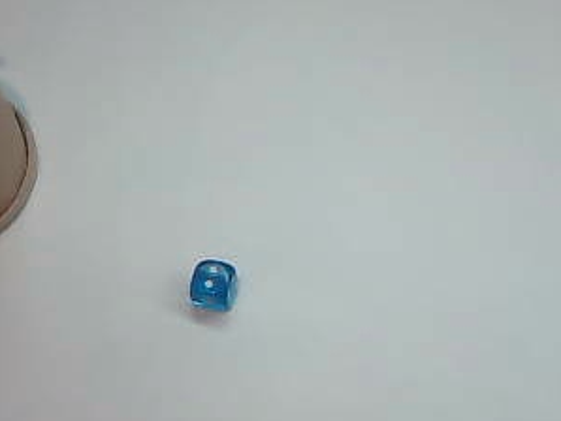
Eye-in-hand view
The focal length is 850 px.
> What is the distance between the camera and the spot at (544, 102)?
approximately 0.304 metres
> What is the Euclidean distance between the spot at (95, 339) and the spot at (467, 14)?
approximately 0.184 metres
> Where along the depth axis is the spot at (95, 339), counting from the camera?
approximately 0.262 metres
